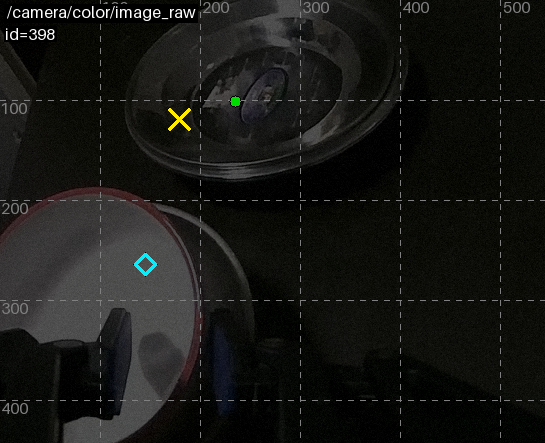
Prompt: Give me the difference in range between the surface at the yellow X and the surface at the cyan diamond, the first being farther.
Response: Approximately 5.0 inches

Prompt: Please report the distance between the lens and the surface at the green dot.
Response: Approximately 12.0 inches

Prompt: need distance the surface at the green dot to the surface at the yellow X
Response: Approximately 1.4 inches

